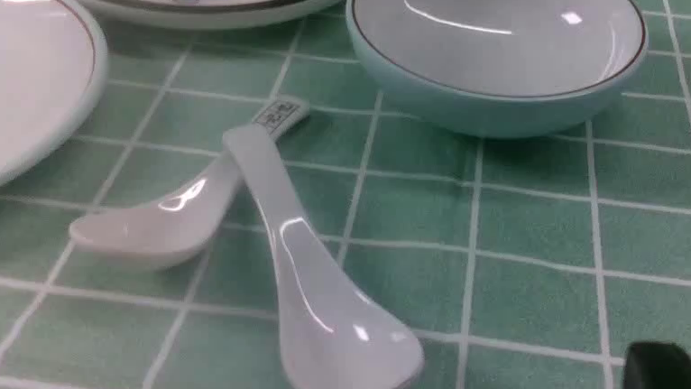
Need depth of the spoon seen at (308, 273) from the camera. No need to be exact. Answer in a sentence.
In camera coordinates, the spoon seen at (308, 273) has a depth of 28 cm.

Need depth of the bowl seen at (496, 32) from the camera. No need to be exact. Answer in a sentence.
In camera coordinates, the bowl seen at (496, 32) has a depth of 42 cm.

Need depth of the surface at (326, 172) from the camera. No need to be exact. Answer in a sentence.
In camera coordinates, the surface at (326, 172) has a depth of 34 cm.

